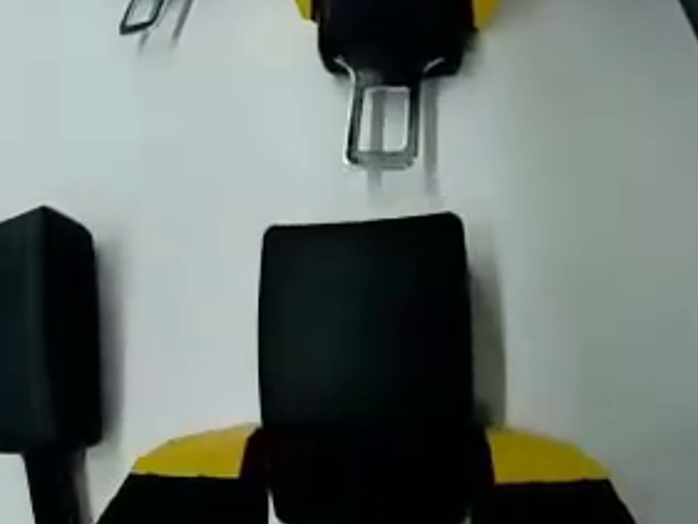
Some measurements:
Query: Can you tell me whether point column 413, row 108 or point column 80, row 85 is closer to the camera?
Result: point column 413, row 108
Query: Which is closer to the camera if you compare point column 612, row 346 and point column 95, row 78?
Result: point column 612, row 346
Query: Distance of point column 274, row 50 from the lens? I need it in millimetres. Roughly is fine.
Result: 180 mm
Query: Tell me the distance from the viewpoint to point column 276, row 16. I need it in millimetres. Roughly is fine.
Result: 186 mm
